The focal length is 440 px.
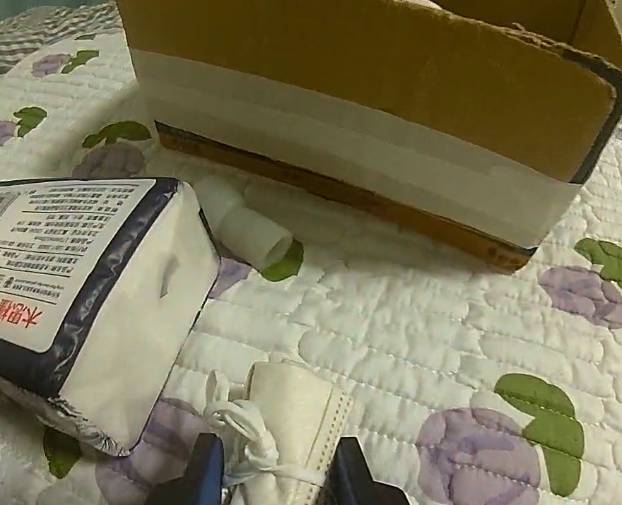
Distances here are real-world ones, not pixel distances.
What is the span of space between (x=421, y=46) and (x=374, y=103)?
31mm

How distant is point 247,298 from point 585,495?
14.8 cm

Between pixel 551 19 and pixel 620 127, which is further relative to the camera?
pixel 620 127

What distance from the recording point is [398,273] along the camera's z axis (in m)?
0.183

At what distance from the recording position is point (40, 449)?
12.1 centimetres

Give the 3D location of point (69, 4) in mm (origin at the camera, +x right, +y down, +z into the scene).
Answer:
(-635, -735, 942)

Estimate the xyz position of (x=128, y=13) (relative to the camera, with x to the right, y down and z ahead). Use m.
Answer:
(-0.079, -0.115, 0.167)

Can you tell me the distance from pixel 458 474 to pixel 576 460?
0.159 ft

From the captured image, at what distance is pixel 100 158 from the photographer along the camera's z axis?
24.4 centimetres

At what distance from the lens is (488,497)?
114 millimetres

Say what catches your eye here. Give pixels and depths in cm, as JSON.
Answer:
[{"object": "flowered quilt", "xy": [526, 321], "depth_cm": 16.6}, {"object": "folded face mask", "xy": [285, 483], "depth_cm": 9.3}, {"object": "cardboard box", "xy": [370, 73], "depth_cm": 14.6}]

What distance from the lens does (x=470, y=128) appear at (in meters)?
0.146

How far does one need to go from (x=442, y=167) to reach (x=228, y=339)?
0.105 meters

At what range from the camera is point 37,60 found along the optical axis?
34.5cm

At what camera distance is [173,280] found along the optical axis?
13.5cm

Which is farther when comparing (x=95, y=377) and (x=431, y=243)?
(x=431, y=243)

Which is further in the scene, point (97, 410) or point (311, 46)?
point (311, 46)

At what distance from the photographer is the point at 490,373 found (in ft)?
0.480
